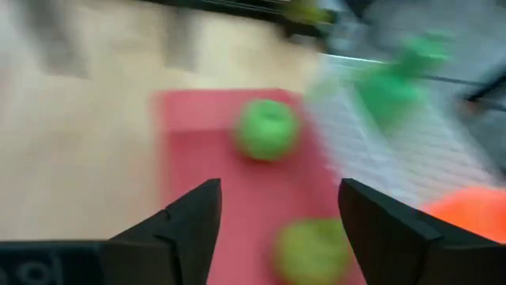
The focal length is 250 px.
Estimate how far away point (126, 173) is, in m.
0.29
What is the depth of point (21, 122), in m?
0.29
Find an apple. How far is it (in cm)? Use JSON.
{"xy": [268, 128], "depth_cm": 30.0}
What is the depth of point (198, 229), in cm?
7.4
